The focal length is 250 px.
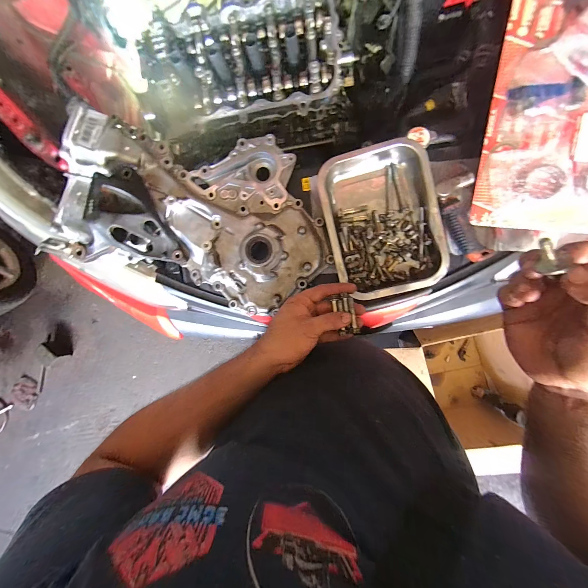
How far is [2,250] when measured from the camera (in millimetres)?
1533

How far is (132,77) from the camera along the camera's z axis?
709 mm

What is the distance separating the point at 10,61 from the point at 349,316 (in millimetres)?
953

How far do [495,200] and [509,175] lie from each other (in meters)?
0.04

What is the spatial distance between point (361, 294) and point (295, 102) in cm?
42.5

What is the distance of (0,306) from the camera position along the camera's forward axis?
1563 mm

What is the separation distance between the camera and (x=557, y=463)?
0.23 metres

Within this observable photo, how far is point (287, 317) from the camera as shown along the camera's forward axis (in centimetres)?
30.8

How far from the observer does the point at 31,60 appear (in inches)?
23.31

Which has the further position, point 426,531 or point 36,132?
point 36,132

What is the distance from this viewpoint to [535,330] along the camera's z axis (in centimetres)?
22.8

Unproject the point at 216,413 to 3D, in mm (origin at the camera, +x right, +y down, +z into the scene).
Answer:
(-89, 138, 287)

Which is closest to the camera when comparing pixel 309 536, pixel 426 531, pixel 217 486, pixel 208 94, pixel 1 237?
pixel 309 536

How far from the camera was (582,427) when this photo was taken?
0.689 ft

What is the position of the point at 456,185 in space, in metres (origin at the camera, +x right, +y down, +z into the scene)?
(0.282, -0.188, 0.433)

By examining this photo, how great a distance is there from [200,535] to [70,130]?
1.983ft

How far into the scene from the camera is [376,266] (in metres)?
0.46

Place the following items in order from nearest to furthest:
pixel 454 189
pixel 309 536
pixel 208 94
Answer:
pixel 309 536 < pixel 454 189 < pixel 208 94

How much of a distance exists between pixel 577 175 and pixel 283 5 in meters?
0.64

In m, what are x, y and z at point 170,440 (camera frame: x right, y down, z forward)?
(-0.141, 0.169, 0.287)

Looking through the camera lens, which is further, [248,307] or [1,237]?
[1,237]

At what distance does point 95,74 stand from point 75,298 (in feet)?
5.13
